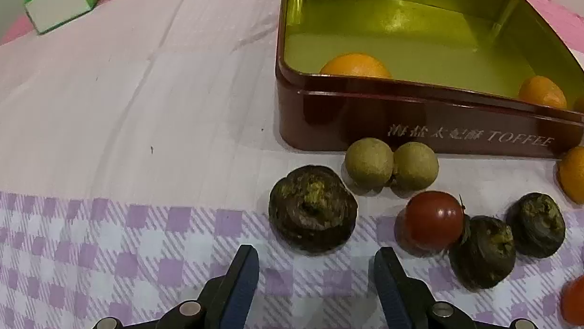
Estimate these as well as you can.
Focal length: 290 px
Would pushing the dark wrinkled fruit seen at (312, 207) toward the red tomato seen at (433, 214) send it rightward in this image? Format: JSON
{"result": "yes"}
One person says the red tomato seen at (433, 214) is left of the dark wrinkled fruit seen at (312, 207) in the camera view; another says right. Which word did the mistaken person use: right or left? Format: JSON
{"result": "left"}
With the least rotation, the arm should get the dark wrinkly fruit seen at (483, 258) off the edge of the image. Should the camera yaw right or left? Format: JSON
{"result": "left"}
